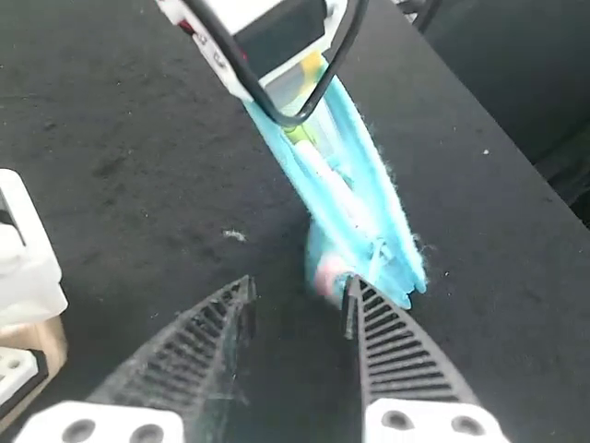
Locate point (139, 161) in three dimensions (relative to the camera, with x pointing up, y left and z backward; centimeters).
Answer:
(4.5, 12.0, -33.5)

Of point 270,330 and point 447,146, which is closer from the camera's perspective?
point 270,330

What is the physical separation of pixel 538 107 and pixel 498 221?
45.6 centimetres

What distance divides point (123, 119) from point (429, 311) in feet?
0.97

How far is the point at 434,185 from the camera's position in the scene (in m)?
0.41

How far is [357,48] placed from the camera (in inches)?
19.57

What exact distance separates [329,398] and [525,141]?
2.348 feet

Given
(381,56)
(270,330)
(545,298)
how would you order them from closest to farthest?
(270,330)
(545,298)
(381,56)

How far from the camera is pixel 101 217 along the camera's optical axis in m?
0.30

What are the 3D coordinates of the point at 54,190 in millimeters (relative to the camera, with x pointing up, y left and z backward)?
(19, 170, -304)

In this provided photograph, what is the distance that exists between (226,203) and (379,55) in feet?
0.96

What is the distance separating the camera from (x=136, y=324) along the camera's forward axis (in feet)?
0.89

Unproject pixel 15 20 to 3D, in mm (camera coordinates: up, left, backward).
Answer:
(178, 250, -379)

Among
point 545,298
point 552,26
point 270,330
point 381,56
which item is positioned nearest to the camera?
point 270,330

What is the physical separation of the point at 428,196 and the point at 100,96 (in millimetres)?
308

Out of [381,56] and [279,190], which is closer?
[279,190]

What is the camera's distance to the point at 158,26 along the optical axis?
0.42 metres

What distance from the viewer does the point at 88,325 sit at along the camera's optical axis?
0.864 feet

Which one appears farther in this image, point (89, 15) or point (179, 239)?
point (89, 15)

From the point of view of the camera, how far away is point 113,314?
27.1cm

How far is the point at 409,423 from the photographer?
76mm

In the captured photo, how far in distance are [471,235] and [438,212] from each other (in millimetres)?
36

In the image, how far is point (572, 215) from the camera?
1.448ft
